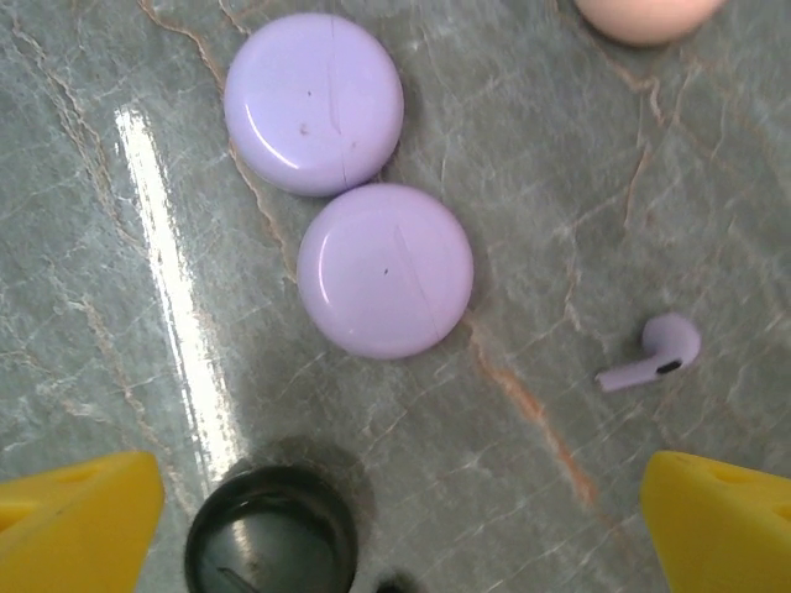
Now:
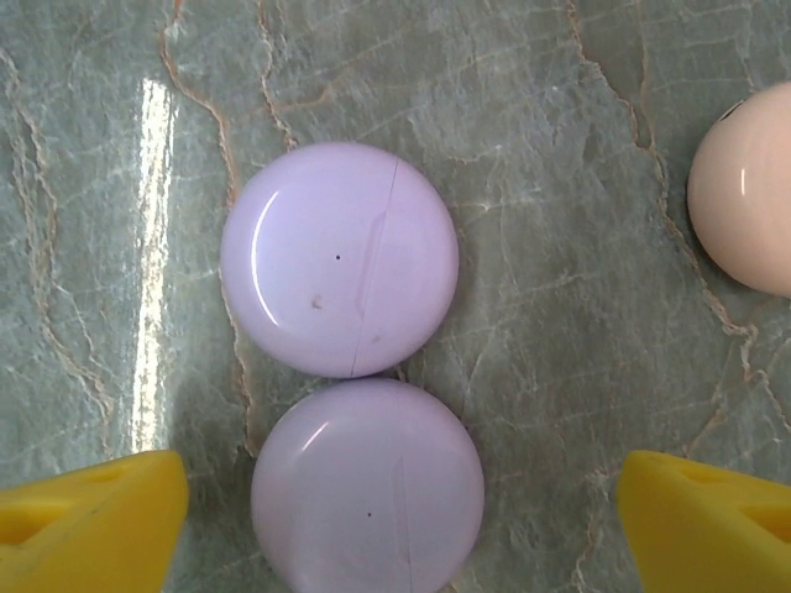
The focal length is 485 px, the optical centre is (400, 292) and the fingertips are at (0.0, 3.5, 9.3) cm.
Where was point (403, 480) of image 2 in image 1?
[403, 241]
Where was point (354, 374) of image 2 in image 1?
[347, 184]
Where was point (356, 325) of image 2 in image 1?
[336, 139]
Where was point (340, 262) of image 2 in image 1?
[312, 96]
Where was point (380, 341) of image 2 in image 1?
[357, 145]
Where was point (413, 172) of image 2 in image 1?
[347, 22]
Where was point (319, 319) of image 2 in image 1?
[309, 141]
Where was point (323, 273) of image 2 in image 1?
[301, 107]
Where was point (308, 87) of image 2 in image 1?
out of view
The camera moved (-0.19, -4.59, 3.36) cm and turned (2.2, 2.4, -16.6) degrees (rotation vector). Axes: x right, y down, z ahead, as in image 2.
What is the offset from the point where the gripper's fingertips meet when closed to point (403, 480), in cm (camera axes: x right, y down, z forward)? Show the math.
In image 1: (403, 241)
Lens distortion: small
With the camera's turn undone = (403, 241) rotated by (-2.2, -2.4, 16.6) degrees = (395, 260)
Parallax in y = 260 - 480 = -220 px
Pixels from centre = 260 - 292 = -32 px
Depth = (focal length * move down - pixels from centre * move ahead) / parallax = (485 * (-4.59) - (-32) * 3.36) / (-220) = (-2226.15 - (-107.52)) / (-220) = -2118.63 / (-220) = 9.6 cm
Right of the camera = (x - centre x) * depth / focal length = (403 - 400) * 9.6 / 485 = 0.1 cm
Down from the camera = (y - centre y) * depth / focal length = (480 - 292) * 9.6 / 485 = 3.7 cm
From the fingertips = (right, down, depth) - fingertips = (0.1, 3.7, 9.6) - (0.0, 3.5, 9.3) = (0.1, 0.2, 0.3) cm
Is that point where the fingertips would close? yes
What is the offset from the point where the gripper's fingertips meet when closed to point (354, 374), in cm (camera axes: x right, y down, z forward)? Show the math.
In image 1: (347, 184)
Lens distortion: small
With the camera's turn undone = (347, 184) rotated by (-2.2, -2.4, 16.6) degrees = (357, 189)
Parallax in y = 189 - 374 = -185 px
Pixels from centre = 189 - 292 = -103 px
Depth = (focal length * move down - pixels from centre * move ahead) / parallax = (485 * (-4.59) - (-103) * 3.36) / (-185) = (-2226.15 - (-346.08)) / (-185) = -1880.07 / (-185) = 10.2 cm
Right of the camera = (x - centre x) * depth / focal length = (354 - 400) * 10.2 / 485 = -1.0 cm
Down from the camera = (y - centre y) * depth / focal length = (374 - 292) * 10.2 / 485 = 1.7 cm
From the fingertips = (right, down, depth) - fingertips = (-1.0, 1.7, 10.2) - (0.0, 3.5, 9.3) = (-1.0, -1.8, 0.9) cm
Is that point where the fingertips would close? no
